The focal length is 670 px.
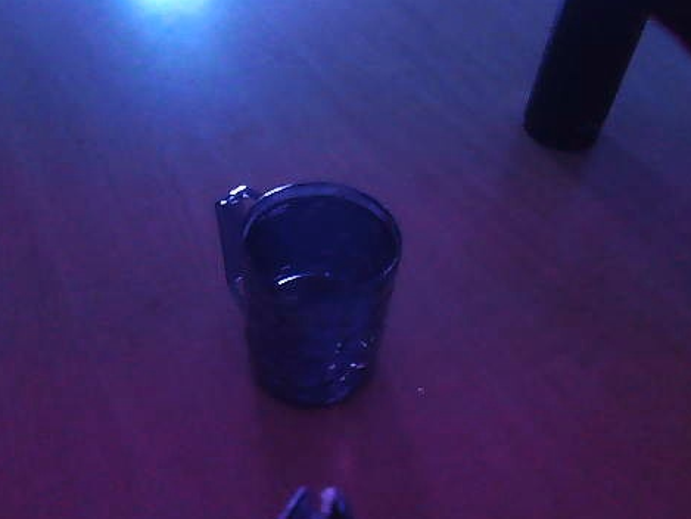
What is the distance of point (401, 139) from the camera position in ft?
1.736

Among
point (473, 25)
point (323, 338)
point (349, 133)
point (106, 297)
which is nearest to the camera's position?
point (323, 338)

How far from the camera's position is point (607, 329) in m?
0.414

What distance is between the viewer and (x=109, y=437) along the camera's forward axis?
0.343 metres

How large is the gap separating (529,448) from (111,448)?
21.3 cm

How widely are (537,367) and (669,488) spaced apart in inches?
3.59

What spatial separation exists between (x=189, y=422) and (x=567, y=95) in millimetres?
365

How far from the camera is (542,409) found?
14.61 inches

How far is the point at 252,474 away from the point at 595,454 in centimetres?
18.1

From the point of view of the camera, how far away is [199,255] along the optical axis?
1.406 ft

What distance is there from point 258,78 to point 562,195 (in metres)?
0.268

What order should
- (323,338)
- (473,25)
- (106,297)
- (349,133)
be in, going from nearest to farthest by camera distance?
(323,338)
(106,297)
(349,133)
(473,25)

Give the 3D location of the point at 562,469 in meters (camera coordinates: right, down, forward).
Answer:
(0.113, 0.110, 0.347)

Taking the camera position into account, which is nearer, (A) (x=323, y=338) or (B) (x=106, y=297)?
(A) (x=323, y=338)

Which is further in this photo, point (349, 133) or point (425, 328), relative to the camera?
point (349, 133)

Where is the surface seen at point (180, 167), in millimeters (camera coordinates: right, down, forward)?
(-117, -66, 483)

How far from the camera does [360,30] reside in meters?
0.639

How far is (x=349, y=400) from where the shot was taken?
36.6cm

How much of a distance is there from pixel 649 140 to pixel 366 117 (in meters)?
0.243

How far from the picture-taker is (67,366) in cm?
36.8

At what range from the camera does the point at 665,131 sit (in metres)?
0.570

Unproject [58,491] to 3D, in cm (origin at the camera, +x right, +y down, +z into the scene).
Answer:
(-13.3, 10.8, 32.3)

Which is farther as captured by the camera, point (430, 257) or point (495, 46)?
point (495, 46)
